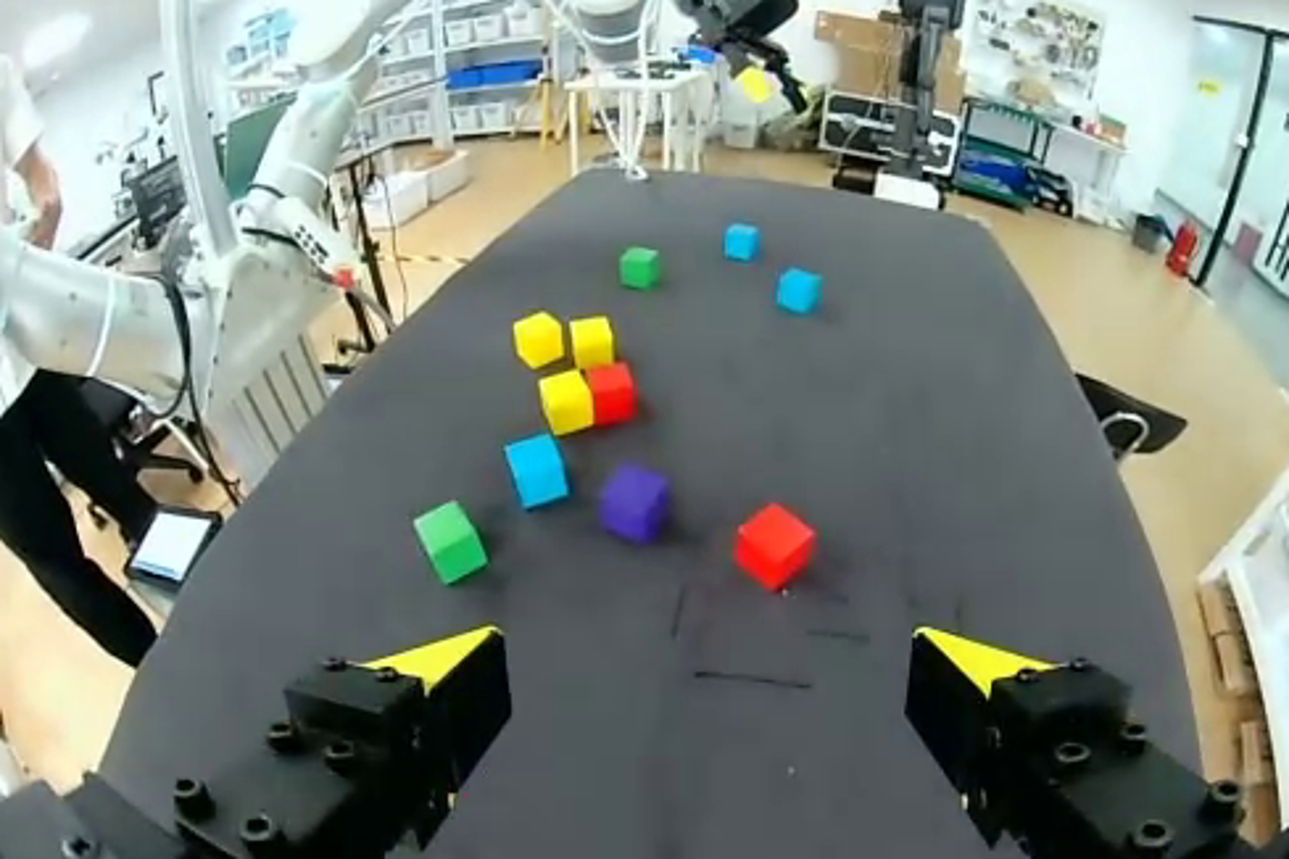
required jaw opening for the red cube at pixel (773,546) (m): 0.039
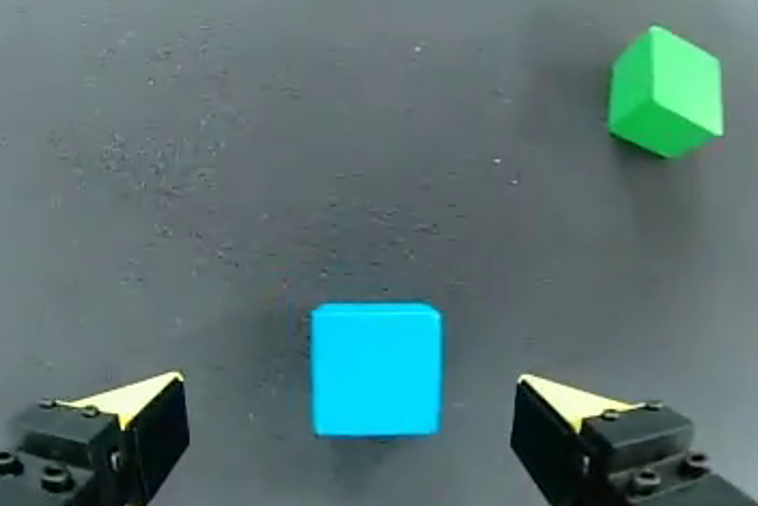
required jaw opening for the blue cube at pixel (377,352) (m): 0.030
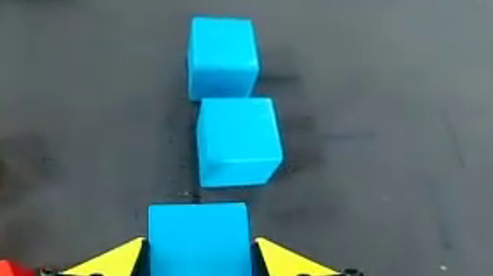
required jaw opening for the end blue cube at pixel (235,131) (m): 0.033
